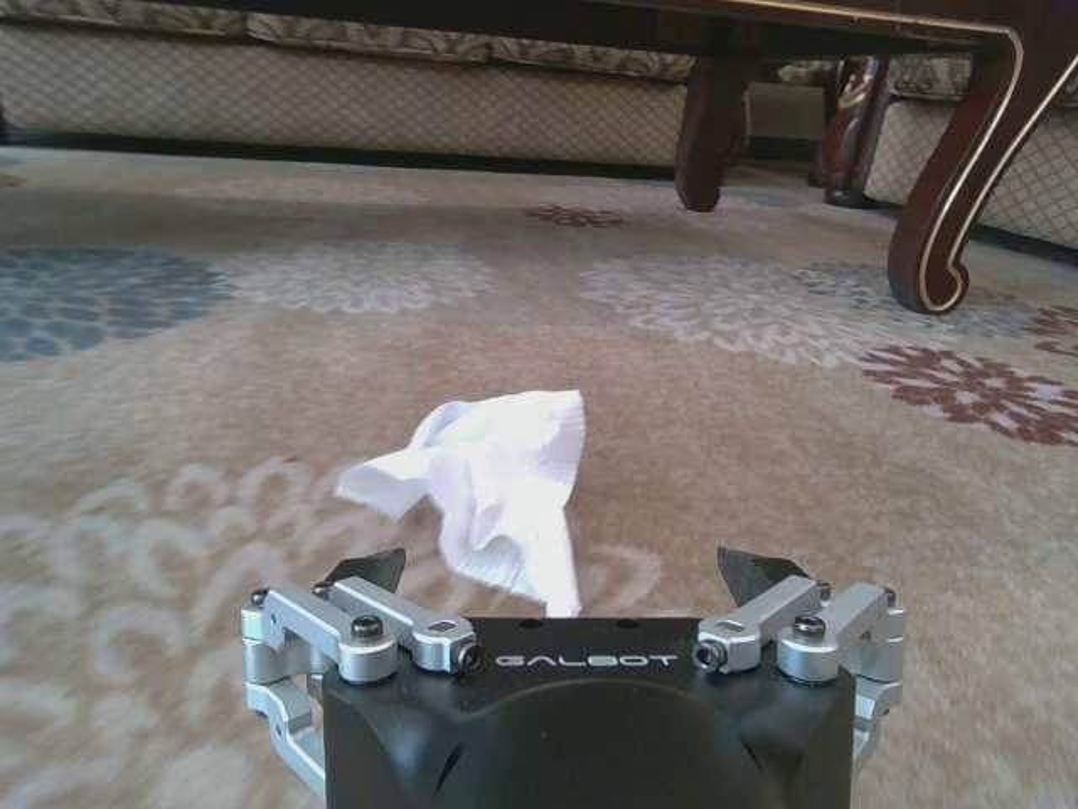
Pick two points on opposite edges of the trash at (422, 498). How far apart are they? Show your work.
Physical size ≈ 12.1 cm
Opposite edges: (337, 496), (568, 503)
Size in pixels = √((568 − 337)² + (503 − 496)²) = 231 px
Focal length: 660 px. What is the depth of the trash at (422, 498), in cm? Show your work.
Distance from the camera = focal length × physical size / size in pixels = 660 × 12.1 / 231 = 34.6 cm
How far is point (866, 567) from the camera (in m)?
0.360
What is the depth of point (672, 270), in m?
0.926
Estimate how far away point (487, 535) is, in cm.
33.7
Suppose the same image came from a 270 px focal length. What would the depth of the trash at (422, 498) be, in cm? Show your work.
Distance from the camera = focal length × physical size / size in pixels = 270 × 12.1 / 231 = 14.1 cm
